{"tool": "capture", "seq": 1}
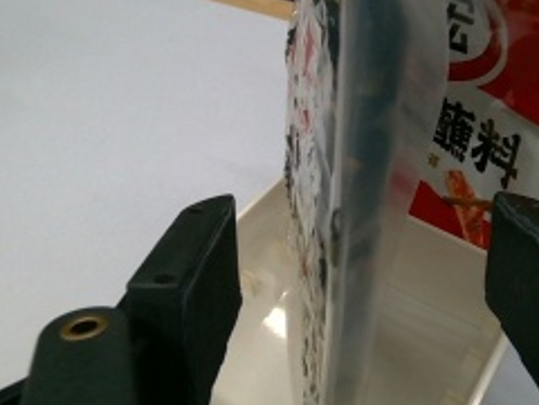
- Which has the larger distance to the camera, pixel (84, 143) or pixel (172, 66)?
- In terms of distance to the camera, between pixel (84, 143) and pixel (172, 66) the larger belongs to pixel (172, 66).
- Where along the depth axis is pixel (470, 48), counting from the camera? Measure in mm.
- The camera sees pixel (470, 48) at a depth of 181 mm.
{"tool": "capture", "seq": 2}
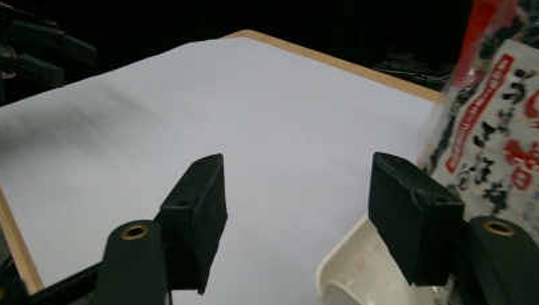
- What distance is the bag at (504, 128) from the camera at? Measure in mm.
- Relative to the camera, the bag at (504, 128) sits at a depth of 158 mm.
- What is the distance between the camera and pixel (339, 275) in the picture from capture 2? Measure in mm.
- The depth at pixel (339, 275) in the picture from capture 2 is 233 mm.
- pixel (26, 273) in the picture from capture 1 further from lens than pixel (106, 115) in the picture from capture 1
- no
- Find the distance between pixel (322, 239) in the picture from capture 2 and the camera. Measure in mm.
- The depth at pixel (322, 239) in the picture from capture 2 is 270 mm.
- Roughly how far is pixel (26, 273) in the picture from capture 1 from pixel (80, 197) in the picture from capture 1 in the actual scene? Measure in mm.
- The actual distance between pixel (26, 273) in the picture from capture 1 and pixel (80, 197) in the picture from capture 1 is close to 67 mm.
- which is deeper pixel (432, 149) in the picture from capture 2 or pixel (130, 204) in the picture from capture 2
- Out of pixel (432, 149) in the picture from capture 2 and pixel (130, 204) in the picture from capture 2, the one further from the camera is pixel (130, 204) in the picture from capture 2.
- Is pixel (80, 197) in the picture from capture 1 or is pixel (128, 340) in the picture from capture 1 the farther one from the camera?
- In terms of distance to the camera, between pixel (80, 197) in the picture from capture 1 and pixel (128, 340) in the picture from capture 1 the larger belongs to pixel (80, 197) in the picture from capture 1.
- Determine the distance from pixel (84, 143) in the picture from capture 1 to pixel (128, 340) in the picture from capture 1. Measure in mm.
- A string stretched from pixel (84, 143) in the picture from capture 1 to pixel (128, 340) in the picture from capture 1 would measure 372 mm.
